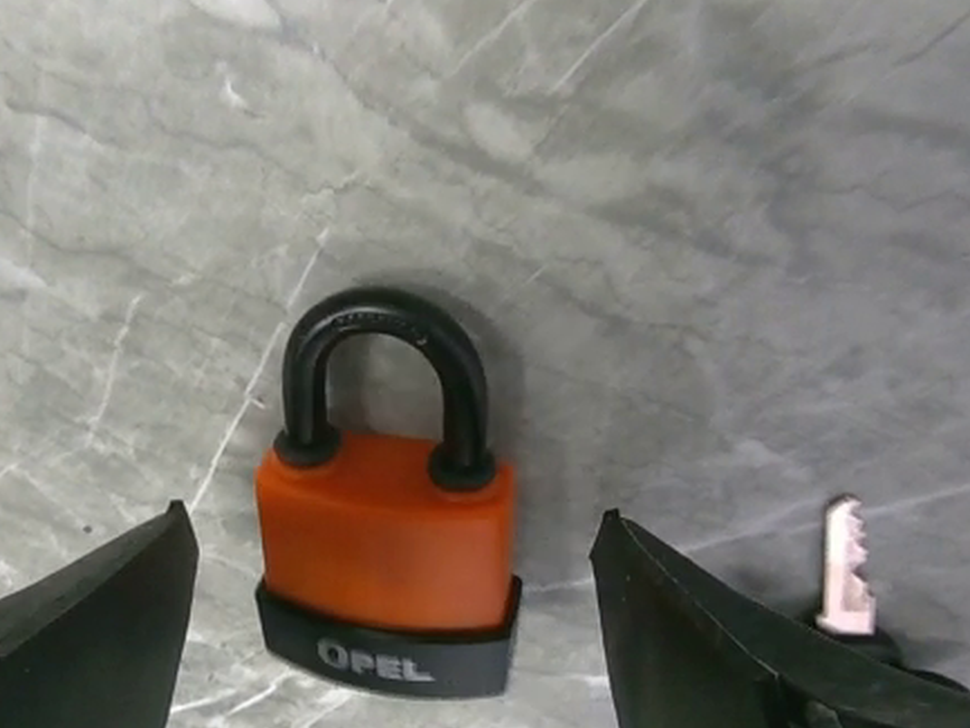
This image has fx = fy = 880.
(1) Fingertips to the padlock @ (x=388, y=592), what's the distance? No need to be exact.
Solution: It's 1 centimeter.
